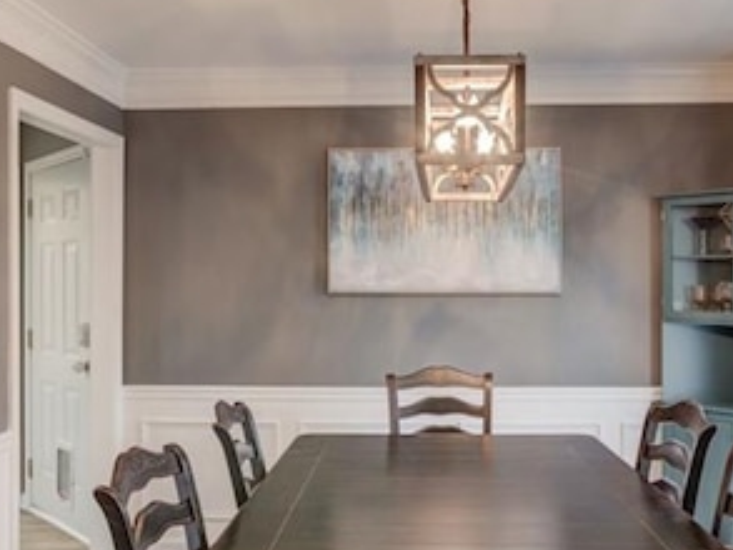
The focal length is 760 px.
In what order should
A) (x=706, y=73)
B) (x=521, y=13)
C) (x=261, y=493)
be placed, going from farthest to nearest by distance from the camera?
(x=706, y=73) > (x=521, y=13) > (x=261, y=493)

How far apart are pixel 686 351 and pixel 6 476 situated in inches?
127

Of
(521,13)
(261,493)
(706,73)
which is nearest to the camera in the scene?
(261,493)

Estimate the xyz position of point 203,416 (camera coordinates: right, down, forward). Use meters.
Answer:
(-0.86, 0.76, 4.08)

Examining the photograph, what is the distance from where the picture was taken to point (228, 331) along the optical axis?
4.11m

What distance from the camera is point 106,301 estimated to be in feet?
13.4

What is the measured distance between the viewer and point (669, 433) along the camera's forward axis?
377 cm

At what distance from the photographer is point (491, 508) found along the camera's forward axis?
208cm

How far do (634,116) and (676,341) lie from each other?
121 centimetres

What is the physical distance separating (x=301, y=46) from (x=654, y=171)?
6.36ft

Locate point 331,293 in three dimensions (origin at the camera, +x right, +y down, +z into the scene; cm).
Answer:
(-18, 10, 405)

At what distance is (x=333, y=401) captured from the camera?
4.04 m

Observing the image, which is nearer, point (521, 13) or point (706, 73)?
point (521, 13)

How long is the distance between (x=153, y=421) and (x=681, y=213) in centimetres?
300

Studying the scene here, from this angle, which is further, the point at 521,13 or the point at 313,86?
the point at 313,86

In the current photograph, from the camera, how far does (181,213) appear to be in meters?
4.15

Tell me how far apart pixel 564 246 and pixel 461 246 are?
1.79 feet

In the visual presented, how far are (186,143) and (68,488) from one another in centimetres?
221

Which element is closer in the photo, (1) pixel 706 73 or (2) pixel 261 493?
(2) pixel 261 493

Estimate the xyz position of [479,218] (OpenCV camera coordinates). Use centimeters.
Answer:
(60, -29, 399)

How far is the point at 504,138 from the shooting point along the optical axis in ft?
6.57

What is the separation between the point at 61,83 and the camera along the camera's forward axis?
3.50 meters

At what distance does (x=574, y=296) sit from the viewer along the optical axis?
13.1 feet
